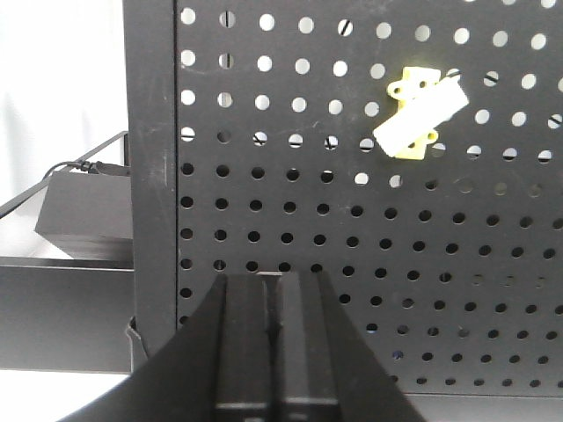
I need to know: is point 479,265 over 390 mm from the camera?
Nope

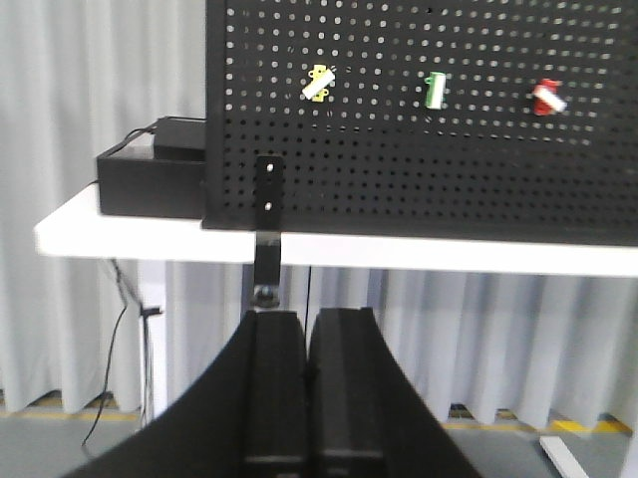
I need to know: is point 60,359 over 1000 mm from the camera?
Yep

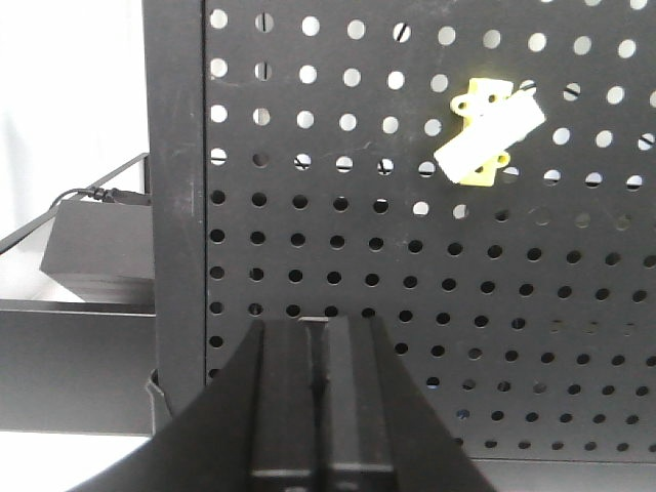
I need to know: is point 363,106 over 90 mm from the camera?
Yep

